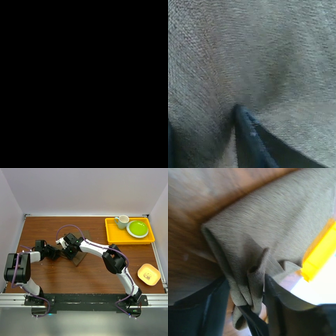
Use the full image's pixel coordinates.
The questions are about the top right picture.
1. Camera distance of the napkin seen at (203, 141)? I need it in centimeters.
around 14 cm
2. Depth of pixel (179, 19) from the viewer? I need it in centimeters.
around 12 cm
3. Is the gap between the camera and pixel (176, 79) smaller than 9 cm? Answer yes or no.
no
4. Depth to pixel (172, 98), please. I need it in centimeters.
around 13 cm
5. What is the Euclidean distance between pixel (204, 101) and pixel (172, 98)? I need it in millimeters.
around 15 mm
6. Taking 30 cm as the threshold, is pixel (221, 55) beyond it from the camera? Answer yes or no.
no
